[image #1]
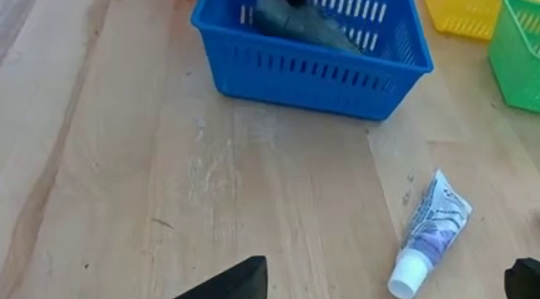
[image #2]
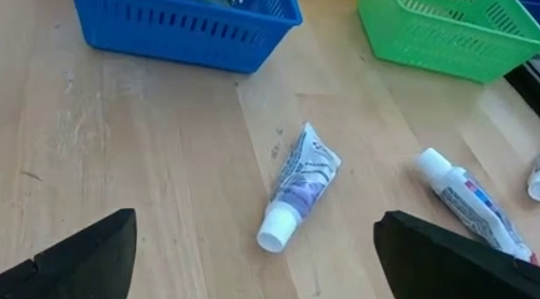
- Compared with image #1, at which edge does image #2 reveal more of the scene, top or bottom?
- Bottom
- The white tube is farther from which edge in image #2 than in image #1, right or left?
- Right
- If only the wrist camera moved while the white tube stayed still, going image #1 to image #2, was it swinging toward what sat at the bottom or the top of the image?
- The bottom
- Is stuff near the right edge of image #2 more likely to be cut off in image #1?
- Yes
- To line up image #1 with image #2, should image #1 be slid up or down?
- Up
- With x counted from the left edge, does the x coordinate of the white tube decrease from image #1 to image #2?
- Yes
